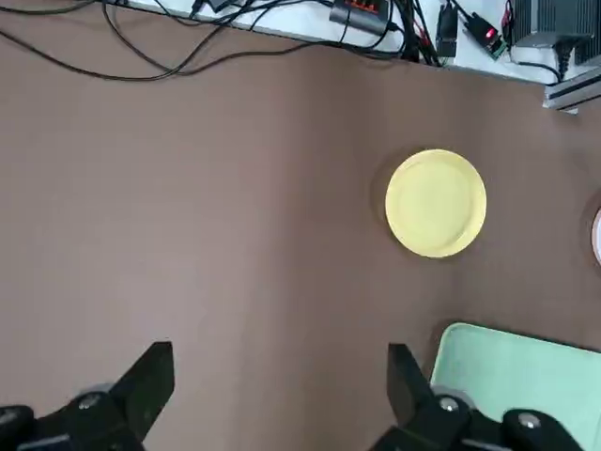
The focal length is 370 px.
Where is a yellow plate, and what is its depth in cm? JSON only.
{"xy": [437, 193], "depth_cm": 64.2}
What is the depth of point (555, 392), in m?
0.68
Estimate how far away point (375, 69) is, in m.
0.62
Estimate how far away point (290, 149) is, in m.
0.61
